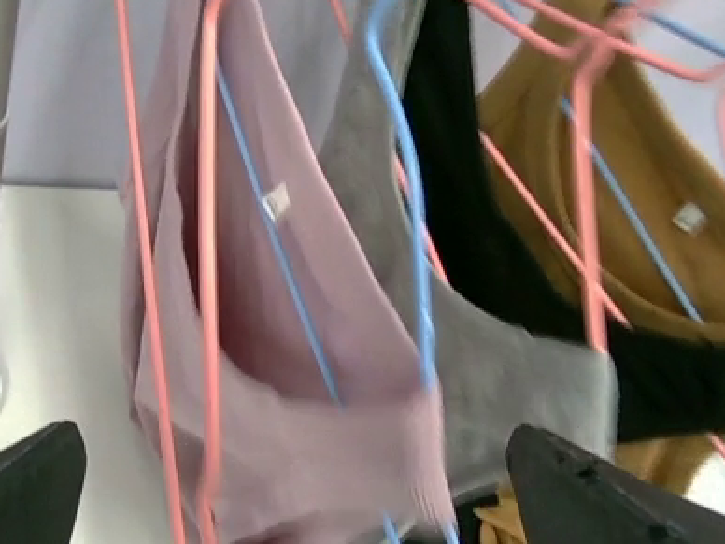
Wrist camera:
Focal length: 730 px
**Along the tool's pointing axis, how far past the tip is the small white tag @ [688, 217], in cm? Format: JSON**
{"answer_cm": 24.7}

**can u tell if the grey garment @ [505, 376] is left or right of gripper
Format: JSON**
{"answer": "right"}

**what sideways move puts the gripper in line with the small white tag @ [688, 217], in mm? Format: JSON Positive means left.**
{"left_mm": -219}

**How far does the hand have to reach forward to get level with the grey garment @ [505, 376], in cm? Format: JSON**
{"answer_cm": 11.2}

